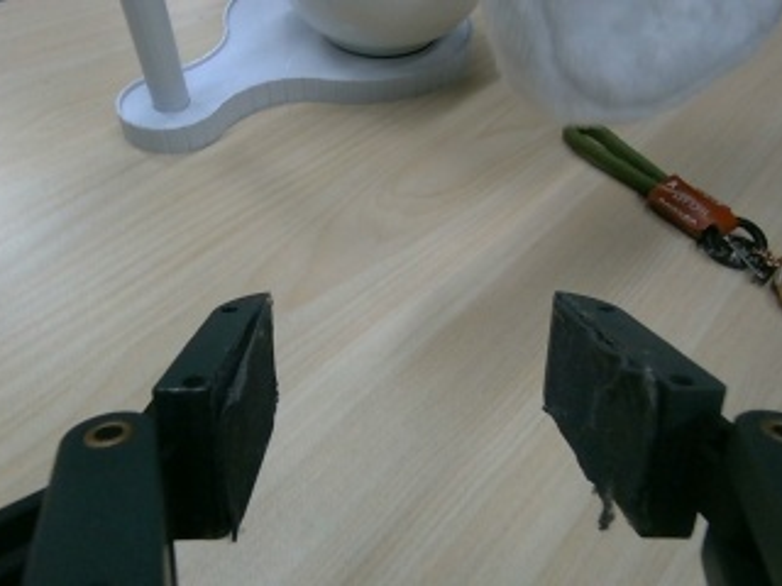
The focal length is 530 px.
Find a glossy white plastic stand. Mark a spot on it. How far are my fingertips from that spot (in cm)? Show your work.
Where the fingertips would meet: at (413, 328), depth ≈ 11.4 cm
Glossy white plastic stand: at (272, 64), depth ≈ 31.4 cm
Forward = object depth - fingertip depth = 31.4 - 11.4 = 20.0 cm
Right of the fingertips ≈ -6.7 cm
Down from the fingertips ≈ -14.4 cm
Distance = sqrt(forward^2 + right^2 + down^2) = sqrt(20.0^2 + (-6.7)^2 + (-14.4)^2) = 25.5 cm
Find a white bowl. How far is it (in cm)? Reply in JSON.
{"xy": [377, 28], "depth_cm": 29.0}
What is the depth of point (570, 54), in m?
0.173
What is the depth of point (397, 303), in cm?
22.6
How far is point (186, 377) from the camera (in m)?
0.071
